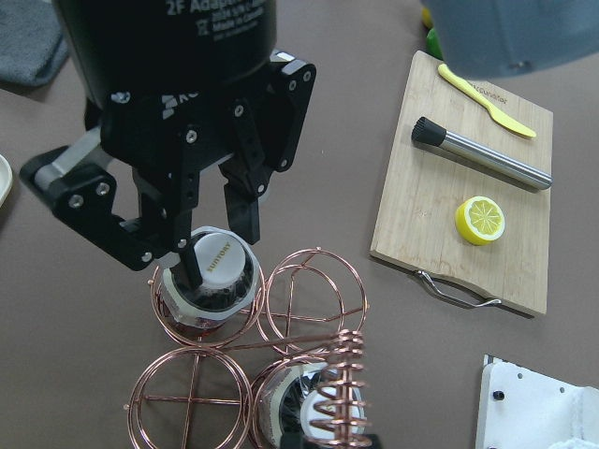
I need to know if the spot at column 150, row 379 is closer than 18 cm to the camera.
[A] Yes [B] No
B

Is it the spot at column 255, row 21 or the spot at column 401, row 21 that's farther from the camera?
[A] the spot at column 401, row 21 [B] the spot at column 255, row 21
A

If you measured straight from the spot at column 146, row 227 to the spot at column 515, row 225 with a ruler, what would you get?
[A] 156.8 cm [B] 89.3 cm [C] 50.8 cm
C

